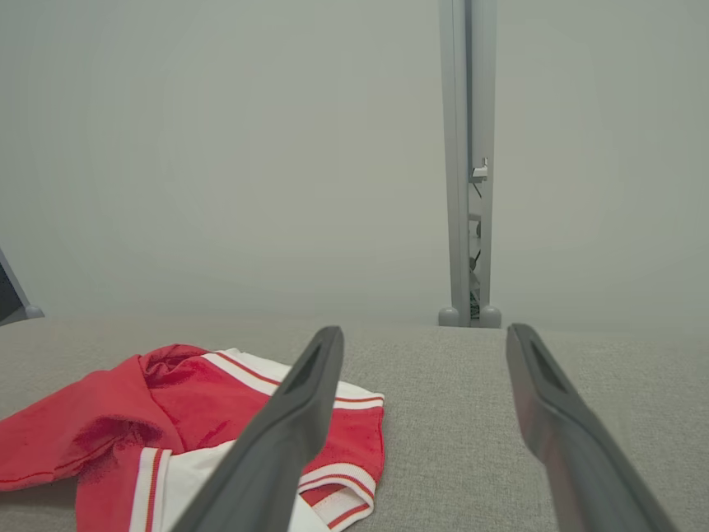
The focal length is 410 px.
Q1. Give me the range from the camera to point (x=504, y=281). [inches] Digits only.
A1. 26.9

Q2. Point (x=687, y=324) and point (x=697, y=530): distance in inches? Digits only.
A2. 22.1

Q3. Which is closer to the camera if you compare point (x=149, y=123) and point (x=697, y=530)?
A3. point (x=697, y=530)

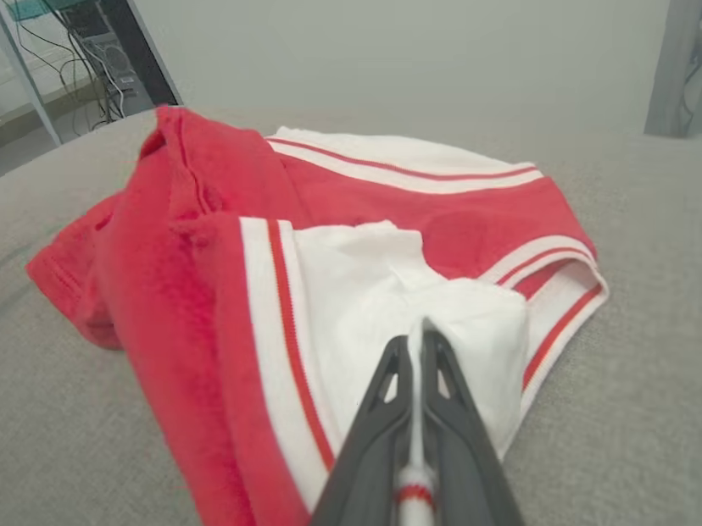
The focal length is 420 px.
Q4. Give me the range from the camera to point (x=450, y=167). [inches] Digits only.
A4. 8.6

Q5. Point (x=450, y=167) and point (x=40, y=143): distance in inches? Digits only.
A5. 101.5

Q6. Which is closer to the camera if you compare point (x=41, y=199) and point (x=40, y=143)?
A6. point (x=41, y=199)

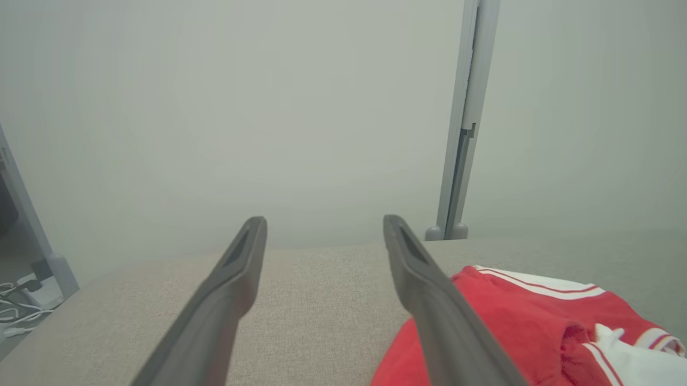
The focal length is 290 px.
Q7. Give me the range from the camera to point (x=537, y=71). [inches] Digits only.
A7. 26.0

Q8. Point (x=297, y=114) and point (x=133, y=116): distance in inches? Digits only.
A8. 13.1

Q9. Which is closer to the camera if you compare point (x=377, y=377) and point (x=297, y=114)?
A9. point (x=377, y=377)

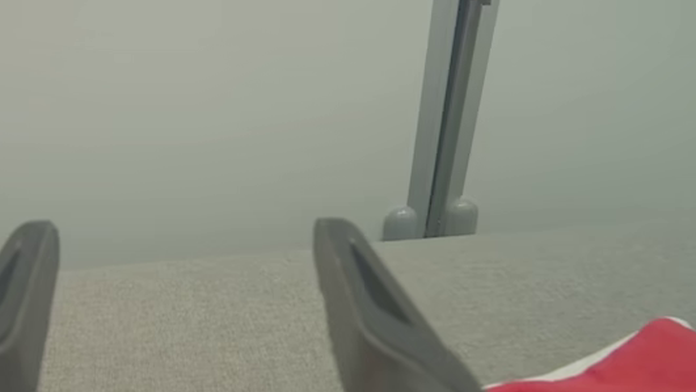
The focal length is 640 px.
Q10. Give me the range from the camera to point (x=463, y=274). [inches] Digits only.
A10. 16.9

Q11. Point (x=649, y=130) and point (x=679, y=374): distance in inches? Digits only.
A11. 24.8

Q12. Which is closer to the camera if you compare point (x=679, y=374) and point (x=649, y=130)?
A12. point (x=679, y=374)

